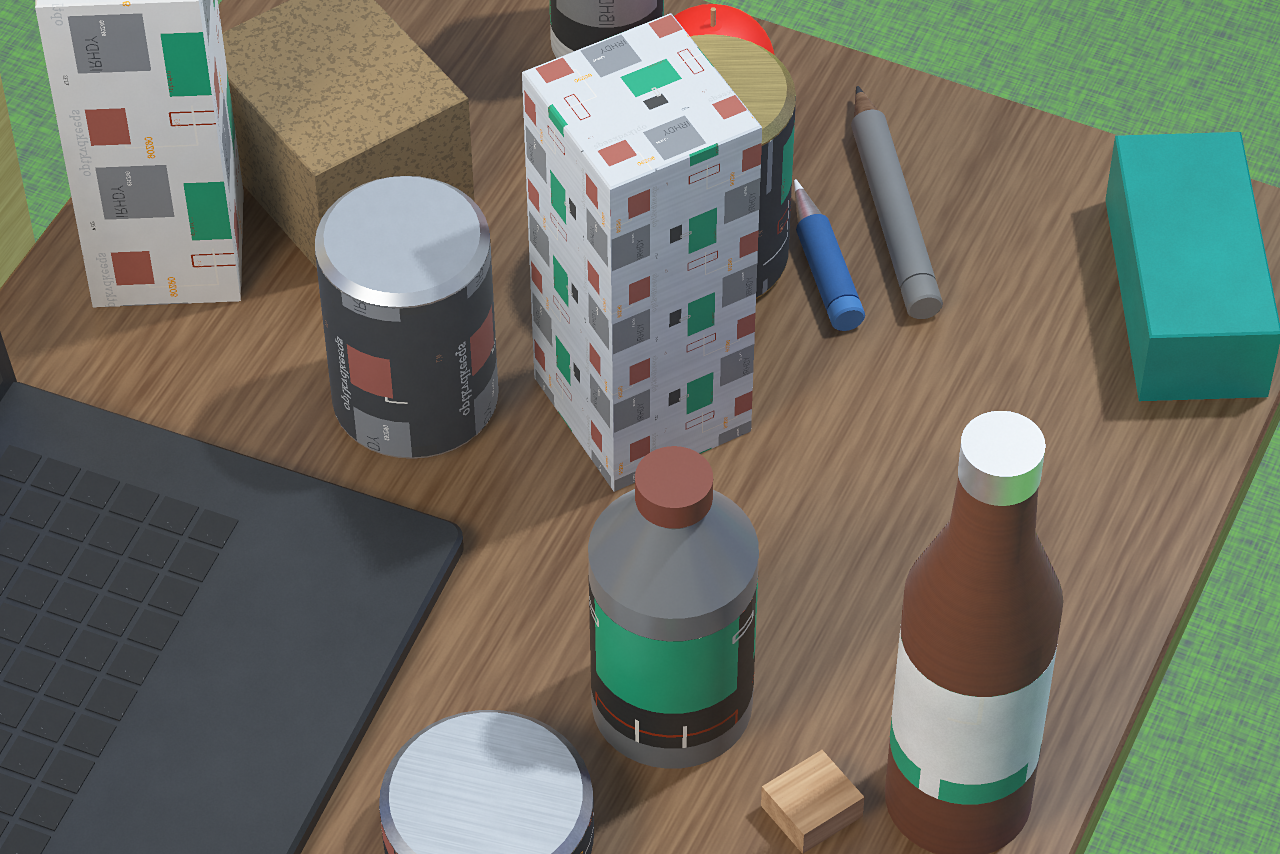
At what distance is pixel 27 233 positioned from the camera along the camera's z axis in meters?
2.135

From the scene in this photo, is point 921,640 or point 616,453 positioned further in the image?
point 616,453

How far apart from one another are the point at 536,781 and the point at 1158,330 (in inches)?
13.77

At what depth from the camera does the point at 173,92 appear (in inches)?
58.09

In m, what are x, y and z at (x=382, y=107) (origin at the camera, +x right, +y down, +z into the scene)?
(-0.116, -0.144, 1.562)

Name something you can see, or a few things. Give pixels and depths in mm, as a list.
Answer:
- box (642, 245): 1398 mm
- marker (827, 264): 1576 mm

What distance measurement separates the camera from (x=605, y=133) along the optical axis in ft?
4.528

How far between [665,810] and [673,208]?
0.802 ft

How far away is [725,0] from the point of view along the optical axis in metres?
3.045

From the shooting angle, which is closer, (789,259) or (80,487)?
(80,487)

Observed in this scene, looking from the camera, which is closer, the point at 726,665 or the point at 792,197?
the point at 726,665

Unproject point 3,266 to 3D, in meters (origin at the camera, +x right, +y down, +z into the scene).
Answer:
(-0.389, -0.098, 2.120)

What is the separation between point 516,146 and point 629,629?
0.361 metres

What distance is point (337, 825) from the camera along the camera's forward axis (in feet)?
4.620

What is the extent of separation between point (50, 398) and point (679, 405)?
280 millimetres

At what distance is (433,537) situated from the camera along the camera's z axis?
1484 mm

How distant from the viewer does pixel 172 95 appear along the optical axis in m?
1.477

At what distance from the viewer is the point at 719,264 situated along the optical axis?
1.434 meters
